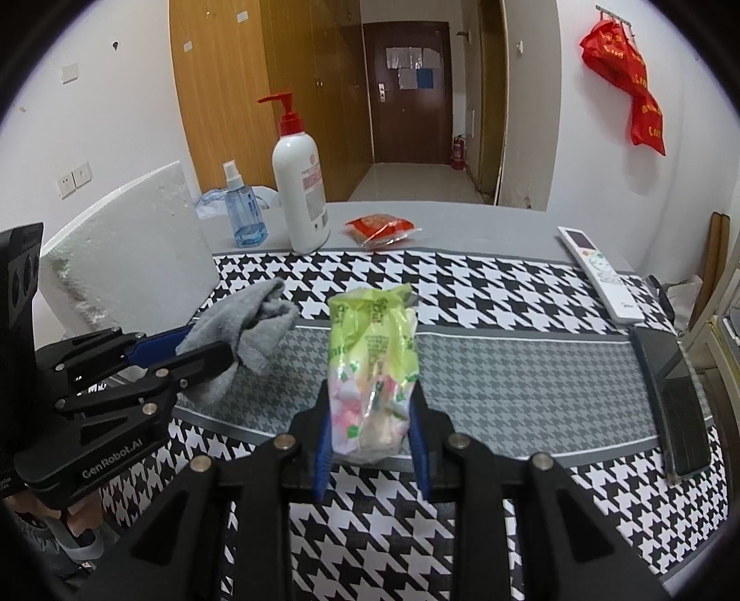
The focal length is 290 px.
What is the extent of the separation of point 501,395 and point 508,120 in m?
1.902

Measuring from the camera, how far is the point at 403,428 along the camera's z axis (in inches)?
3.88

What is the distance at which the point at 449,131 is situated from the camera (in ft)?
9.531

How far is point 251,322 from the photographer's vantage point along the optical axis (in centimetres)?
15.0

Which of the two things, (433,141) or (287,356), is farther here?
(433,141)

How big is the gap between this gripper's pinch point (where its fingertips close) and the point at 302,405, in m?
0.082

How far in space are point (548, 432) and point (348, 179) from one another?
8.503ft

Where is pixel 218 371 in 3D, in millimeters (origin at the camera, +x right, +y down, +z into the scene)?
(-87, 32, 144)

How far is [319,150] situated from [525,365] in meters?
1.886

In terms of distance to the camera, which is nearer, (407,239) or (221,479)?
(221,479)

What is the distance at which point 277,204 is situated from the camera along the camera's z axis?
1.273 meters

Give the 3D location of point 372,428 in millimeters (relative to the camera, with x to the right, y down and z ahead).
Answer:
(1, 41, 97)

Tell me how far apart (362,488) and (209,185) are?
171.9 centimetres

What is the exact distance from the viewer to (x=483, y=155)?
84.65 inches

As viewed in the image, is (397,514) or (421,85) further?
(421,85)

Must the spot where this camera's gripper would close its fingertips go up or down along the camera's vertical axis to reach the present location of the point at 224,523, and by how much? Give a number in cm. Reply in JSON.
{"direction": "down", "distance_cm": 2.3}

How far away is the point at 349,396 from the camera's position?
0.099 metres

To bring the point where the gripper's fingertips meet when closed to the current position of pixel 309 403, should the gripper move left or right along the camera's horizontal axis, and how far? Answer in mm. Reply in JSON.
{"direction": "left", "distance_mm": 44}

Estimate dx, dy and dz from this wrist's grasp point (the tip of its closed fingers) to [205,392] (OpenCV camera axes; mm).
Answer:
(-94, 7, 6)

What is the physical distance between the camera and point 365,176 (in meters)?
2.925

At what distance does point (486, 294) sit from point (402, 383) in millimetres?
187

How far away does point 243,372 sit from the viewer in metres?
0.213

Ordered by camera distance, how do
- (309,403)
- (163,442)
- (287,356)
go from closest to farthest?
1. (163,442)
2. (309,403)
3. (287,356)

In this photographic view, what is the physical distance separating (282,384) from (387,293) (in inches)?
4.97

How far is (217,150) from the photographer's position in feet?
3.823

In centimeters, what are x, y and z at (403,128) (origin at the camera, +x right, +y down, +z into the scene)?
(41.3, -233.5, 298.3)

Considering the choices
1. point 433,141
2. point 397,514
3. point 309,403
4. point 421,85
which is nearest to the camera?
point 397,514
